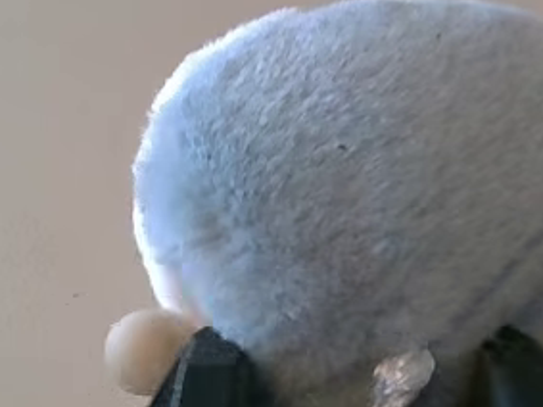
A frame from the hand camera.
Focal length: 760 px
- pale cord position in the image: not visible
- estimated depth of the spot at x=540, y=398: 9 cm
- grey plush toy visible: yes
